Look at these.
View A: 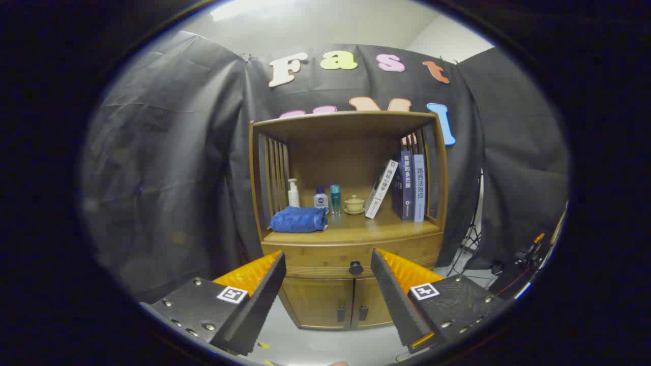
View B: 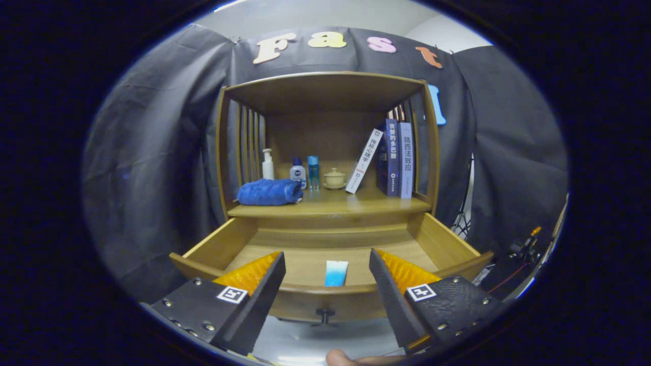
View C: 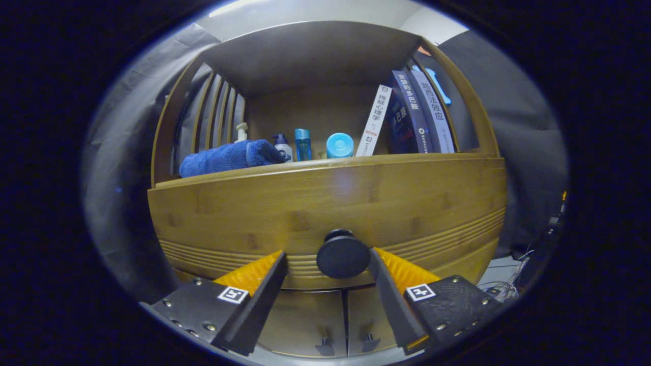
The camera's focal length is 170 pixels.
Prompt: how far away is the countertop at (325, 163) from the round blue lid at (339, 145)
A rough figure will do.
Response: 46 millimetres.

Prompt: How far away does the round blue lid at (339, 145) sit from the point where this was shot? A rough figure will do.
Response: 175 millimetres.

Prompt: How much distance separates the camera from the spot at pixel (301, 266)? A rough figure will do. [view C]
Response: 143 millimetres.

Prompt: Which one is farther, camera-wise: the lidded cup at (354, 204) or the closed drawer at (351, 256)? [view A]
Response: The lidded cup.

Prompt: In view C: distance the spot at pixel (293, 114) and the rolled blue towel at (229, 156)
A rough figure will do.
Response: 383 millimetres.

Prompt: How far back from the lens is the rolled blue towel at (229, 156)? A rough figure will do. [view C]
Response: 197 millimetres.

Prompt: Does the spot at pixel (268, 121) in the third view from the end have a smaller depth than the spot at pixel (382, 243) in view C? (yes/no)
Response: No.

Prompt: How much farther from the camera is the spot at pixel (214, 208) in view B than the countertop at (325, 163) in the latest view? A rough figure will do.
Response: 588 millimetres.

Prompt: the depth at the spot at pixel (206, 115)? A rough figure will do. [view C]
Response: 270 millimetres.

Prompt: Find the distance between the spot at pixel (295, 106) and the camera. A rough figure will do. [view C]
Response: 496 millimetres.

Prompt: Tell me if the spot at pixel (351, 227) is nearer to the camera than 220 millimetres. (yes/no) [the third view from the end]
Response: No.

